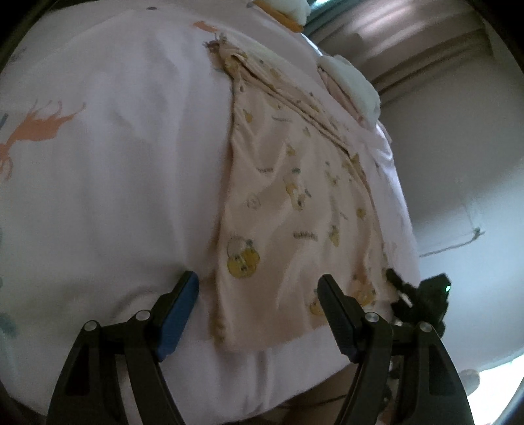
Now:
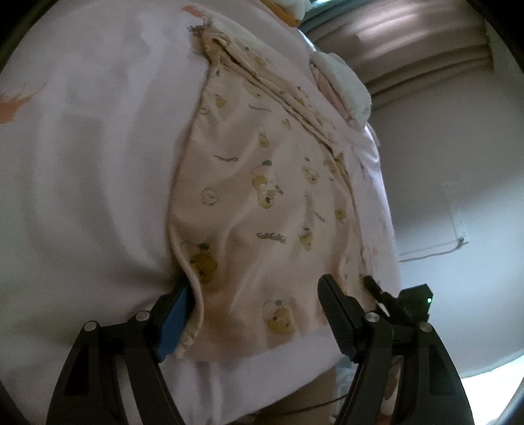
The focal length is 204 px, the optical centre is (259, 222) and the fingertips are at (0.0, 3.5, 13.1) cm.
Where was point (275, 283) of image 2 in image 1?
[312, 275]
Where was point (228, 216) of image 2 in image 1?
[269, 218]
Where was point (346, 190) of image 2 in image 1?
[364, 190]
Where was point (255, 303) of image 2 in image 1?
[297, 293]
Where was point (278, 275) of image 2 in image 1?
[313, 269]
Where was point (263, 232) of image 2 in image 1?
[298, 231]
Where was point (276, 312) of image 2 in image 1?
[315, 299]
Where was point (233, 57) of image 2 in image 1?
[251, 71]
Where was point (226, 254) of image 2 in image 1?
[267, 251]
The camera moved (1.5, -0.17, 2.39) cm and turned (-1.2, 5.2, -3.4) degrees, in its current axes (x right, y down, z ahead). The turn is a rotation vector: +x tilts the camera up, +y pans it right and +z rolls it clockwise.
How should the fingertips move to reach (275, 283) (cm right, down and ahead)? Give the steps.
Same point in image 1: (312, 275)
Lens distortion: too large to triangulate
Estimated depth ≈ 14.0 cm
Right of the camera ≈ 1.2 cm
Down from the camera ≈ 4.4 cm
From the fingertips = (right, down, depth) − fingertips = (1.2, 4.4, 14.0) − (0.0, 3.5, 13.1) = (1.2, 0.9, 0.9) cm
Would the fingertips close on that exact spot? maybe
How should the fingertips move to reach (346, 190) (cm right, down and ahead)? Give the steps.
Same point in image 1: (364, 190)
Lens distortion: too large to triangulate
Estimated depth ≈ 32.5 cm
Right of the camera ≈ 15.0 cm
Down from the camera ≈ -5.4 cm
From the fingertips = (right, down, depth) − fingertips = (15.0, -5.4, 32.5) − (0.0, 3.5, 13.1) = (15.0, -8.9, 19.4) cm
Would the fingertips close on that exact spot? no
